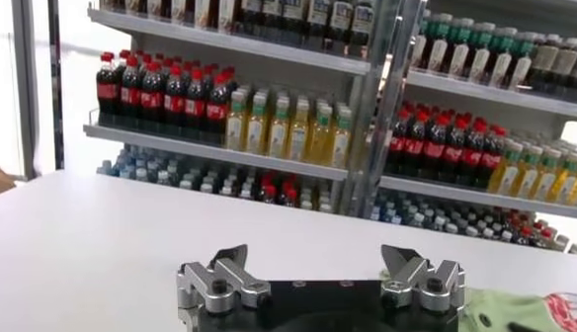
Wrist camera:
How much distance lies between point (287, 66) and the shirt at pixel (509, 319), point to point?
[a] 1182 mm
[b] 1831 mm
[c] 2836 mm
a
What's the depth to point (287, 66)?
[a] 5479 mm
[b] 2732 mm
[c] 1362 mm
c
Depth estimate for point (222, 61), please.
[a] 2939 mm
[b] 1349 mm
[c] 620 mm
b
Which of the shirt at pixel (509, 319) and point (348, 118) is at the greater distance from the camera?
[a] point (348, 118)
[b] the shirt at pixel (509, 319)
a
